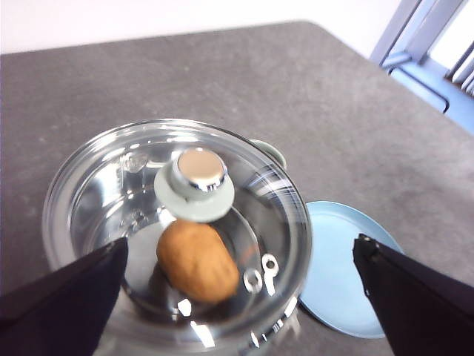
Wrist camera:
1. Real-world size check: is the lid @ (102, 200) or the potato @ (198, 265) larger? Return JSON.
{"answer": "lid"}
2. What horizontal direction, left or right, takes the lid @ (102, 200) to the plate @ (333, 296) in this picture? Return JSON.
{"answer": "right"}
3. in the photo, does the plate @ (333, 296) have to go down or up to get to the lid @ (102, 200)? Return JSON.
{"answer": "up"}
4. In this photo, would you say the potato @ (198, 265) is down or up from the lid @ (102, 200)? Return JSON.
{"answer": "down"}
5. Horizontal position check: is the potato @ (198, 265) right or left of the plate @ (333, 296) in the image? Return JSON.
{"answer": "left"}
